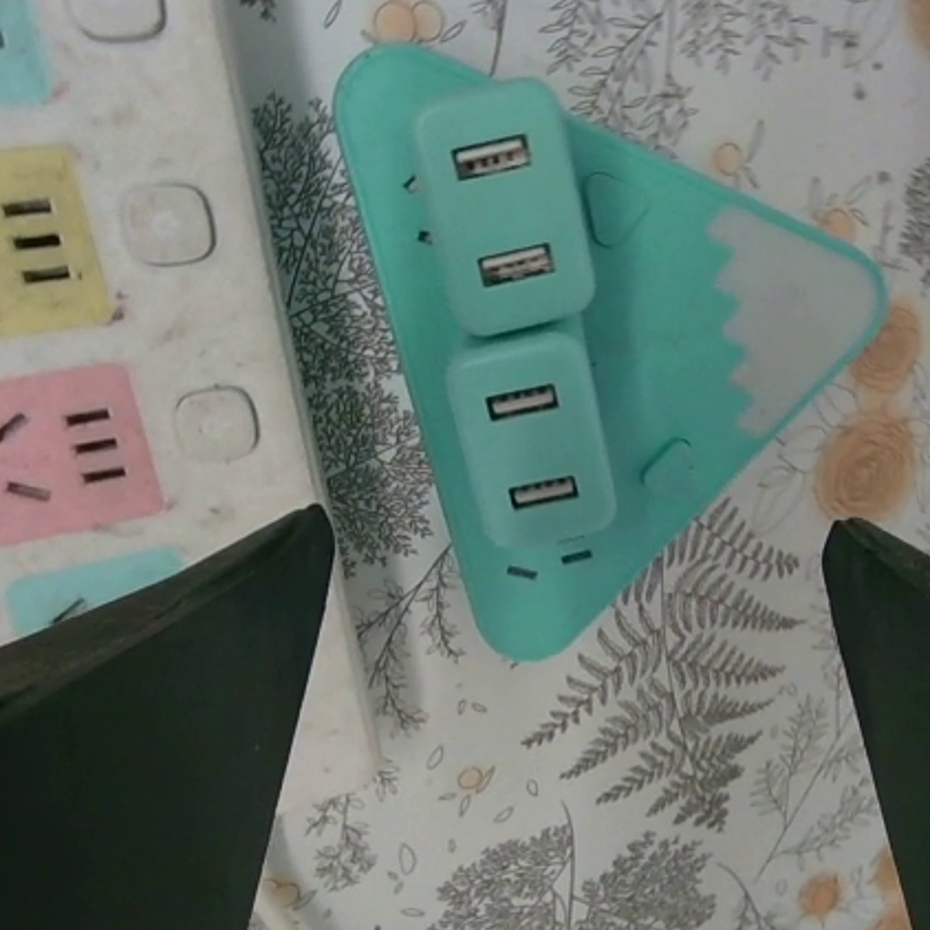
A list of the two items meant to run from left to right was accidentally written right to left. Which item heads that mistaken list, the white power strip or the plug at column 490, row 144?
The plug

Suppose the plug and the white power strip swapped spots. In the image, which side of the white power strip would the plug then be on: left or right?
Left

